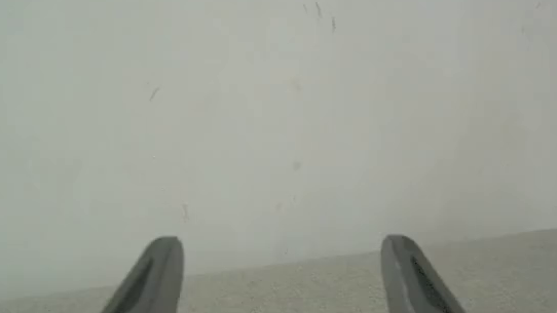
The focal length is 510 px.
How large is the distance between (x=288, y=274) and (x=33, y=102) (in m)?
0.269

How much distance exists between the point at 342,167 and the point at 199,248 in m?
0.185

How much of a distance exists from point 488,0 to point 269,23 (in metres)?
0.256

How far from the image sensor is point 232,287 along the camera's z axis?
1.244 feet

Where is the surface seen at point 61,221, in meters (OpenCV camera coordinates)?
(-0.213, 0.064, 0.499)

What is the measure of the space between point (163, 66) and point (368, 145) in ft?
0.807

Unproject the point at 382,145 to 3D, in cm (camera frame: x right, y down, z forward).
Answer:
(12.1, -1.2, 59.2)

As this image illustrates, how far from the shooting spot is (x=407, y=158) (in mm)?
610

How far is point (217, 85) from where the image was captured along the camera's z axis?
500mm

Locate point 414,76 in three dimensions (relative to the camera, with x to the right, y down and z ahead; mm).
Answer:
(153, -90, 569)

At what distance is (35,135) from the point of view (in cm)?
46.3

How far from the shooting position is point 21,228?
0.490 meters

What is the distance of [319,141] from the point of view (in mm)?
561

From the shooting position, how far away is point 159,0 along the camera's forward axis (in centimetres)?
45.4

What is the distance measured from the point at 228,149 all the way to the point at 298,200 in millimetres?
108

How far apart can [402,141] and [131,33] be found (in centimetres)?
32.4

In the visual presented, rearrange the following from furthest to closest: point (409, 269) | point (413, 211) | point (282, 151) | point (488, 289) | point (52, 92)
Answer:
point (413, 211) → point (282, 151) → point (52, 92) → point (488, 289) → point (409, 269)

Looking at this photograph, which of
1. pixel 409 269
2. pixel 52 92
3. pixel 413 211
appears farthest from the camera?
pixel 413 211

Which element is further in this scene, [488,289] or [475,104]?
[475,104]

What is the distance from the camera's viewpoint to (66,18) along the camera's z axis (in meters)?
0.436

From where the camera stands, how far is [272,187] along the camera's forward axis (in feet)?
1.849

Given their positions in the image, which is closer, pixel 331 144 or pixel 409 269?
pixel 409 269

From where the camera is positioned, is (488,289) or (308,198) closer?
(488,289)
